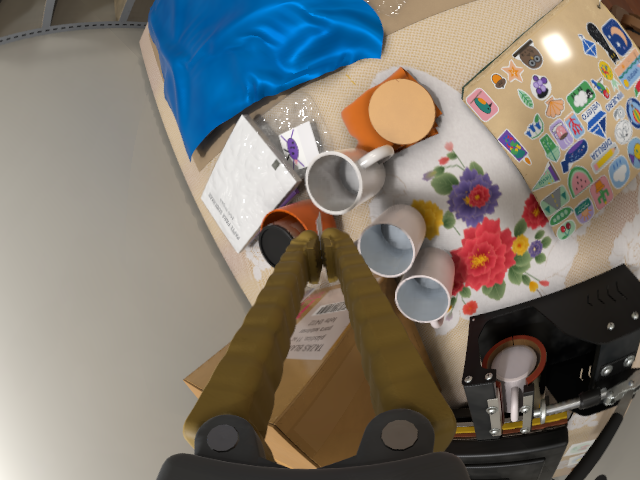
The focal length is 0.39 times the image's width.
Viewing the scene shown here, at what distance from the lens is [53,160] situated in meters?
0.36

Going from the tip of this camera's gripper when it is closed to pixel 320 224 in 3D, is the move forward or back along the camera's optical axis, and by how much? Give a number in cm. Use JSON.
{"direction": "forward", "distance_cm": 2.2}

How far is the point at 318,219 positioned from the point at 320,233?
14 millimetres

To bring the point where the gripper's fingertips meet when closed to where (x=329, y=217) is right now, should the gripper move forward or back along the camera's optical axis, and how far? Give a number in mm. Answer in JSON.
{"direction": "forward", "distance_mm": 188}

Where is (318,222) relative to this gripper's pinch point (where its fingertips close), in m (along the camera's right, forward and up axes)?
(-0.003, 0.004, 0.028)

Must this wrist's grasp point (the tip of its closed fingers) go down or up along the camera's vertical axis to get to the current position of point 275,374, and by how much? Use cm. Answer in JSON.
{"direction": "down", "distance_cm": 4.8}

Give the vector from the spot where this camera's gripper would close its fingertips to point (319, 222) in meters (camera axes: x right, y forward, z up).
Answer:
(-0.002, 0.010, 0.028)

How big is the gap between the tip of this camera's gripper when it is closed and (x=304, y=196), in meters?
0.24

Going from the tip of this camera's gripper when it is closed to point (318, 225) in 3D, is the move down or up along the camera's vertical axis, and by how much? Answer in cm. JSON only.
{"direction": "up", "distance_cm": 2.5}

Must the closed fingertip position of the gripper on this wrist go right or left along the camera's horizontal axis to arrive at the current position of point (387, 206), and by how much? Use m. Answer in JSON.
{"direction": "right", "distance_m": 0.104}

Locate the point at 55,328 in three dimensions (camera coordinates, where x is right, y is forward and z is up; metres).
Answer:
(-0.597, 0.298, -0.200)

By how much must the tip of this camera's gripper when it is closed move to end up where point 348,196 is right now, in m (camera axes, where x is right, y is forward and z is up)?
(0.043, 0.146, 0.079)

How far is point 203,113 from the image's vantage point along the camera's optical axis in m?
0.43

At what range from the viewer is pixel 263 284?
24.55 inches

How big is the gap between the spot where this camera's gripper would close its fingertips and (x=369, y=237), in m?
0.14

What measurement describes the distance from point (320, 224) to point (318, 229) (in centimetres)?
2.5

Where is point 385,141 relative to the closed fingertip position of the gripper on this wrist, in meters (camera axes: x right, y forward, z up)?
(0.090, 0.085, 0.148)

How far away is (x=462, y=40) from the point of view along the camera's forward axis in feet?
0.71

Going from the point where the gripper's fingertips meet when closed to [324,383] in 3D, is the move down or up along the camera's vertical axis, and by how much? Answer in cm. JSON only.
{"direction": "down", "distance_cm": 14.0}

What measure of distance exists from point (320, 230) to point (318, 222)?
0.038ft
